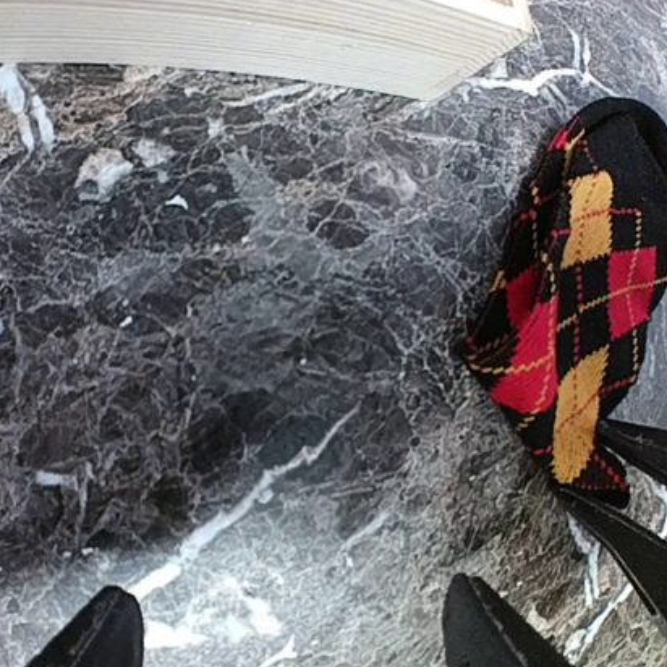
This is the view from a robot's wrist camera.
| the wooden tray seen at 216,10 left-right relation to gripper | left |
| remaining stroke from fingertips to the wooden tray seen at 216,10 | 8 centimetres |
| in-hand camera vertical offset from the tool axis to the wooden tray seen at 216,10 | 11 centimetres up |
